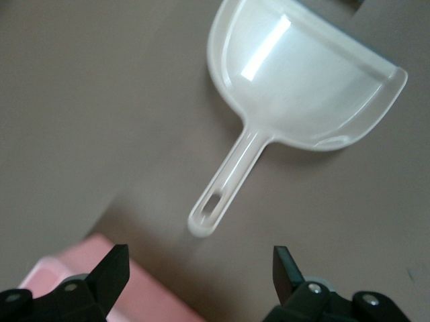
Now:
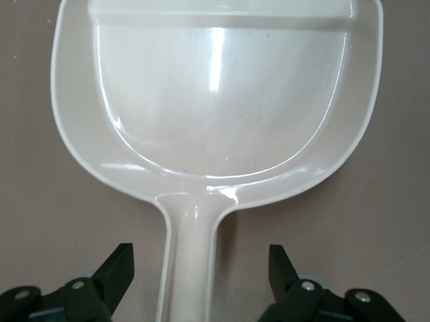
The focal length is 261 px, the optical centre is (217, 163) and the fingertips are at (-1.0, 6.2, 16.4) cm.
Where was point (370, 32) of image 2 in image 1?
[393, 91]
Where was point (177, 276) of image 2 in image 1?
[232, 159]
